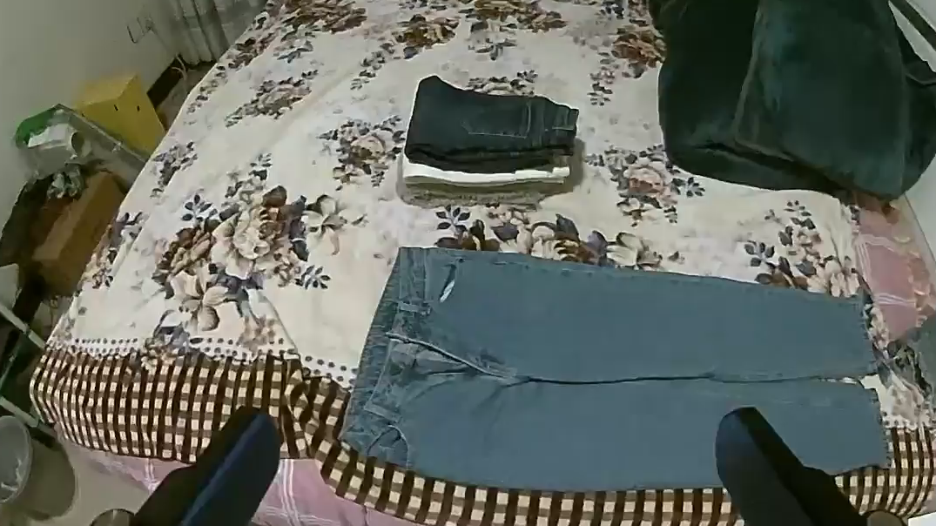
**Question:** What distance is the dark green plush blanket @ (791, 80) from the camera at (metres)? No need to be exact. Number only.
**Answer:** 0.90

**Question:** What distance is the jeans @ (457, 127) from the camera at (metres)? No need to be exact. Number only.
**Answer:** 0.93

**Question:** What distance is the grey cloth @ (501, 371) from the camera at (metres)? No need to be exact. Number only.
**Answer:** 0.79

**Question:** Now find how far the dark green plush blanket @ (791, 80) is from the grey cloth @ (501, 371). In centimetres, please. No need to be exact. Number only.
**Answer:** 79

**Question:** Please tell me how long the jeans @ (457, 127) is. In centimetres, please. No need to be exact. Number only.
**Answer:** 30

